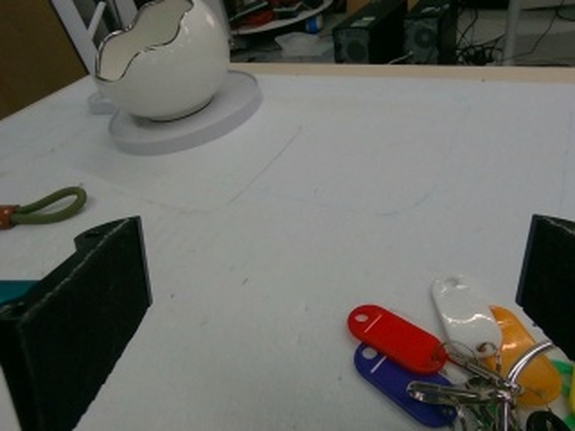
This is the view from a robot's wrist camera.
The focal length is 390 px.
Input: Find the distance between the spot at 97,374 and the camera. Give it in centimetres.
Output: Roughly 7.1 cm from the viewpoint.
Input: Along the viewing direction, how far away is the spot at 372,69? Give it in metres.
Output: The camera is 0.436 m from the spot at 372,69.
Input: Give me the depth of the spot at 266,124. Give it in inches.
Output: Around 14.7 in.
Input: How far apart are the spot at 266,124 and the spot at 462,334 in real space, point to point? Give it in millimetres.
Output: 264 mm or so.
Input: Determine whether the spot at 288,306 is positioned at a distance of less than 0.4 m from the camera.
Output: yes
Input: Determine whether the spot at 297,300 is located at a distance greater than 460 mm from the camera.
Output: no
